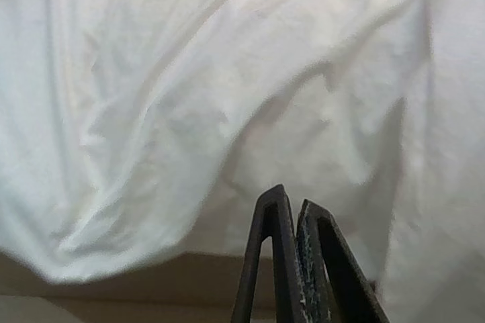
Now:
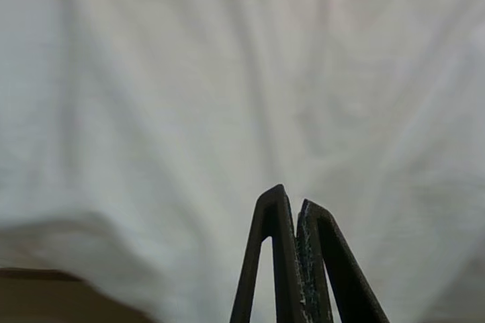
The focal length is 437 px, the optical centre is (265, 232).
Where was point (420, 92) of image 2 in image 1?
[181, 45]
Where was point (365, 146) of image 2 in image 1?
[134, 89]
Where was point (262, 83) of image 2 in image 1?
[55, 38]
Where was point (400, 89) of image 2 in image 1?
[167, 43]
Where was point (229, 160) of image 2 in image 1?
[18, 97]
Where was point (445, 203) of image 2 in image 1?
[191, 133]
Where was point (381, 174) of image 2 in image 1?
[144, 110]
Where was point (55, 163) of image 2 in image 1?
out of view
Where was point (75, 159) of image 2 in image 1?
out of view
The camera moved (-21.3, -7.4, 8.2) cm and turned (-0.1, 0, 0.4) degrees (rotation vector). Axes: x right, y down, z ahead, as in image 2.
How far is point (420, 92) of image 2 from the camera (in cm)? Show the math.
Match in image 1: (181, 45)
Lens distortion: small
With the camera's turn undone = (181, 45) rotated by (0.1, 0, -0.4) degrees = (180, 45)
Parallax in x = 180 - 420 = -240 px
Pixels from centre = 180 - 265 = -85 px
Depth = (focal length * move right - pixels from centre * move ahead) / parallax = (437 * (-21.3) - (-85) * 8.2) / (-240) = (-9308.1 - (-697)) / (-240) = -8611.1 / (-240) = 35.9 cm
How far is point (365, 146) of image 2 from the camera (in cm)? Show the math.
Match in image 1: (134, 89)
Lens distortion: small
With the camera's turn undone = (134, 89) rotated by (0.1, 0, -0.4) degrees = (133, 89)
Parallax in x = 133 - 365 = -232 px
Pixels from centre = 133 - 265 = -132 px
Depth = (focal length * move right - pixels from centre * move ahead) / parallax = (437 * (-21.3) - (-132) * 8.2) / (-232) = (-9308.1 - (-1082.4)) / (-232) = -8225.7 / (-232) = 35.5 cm
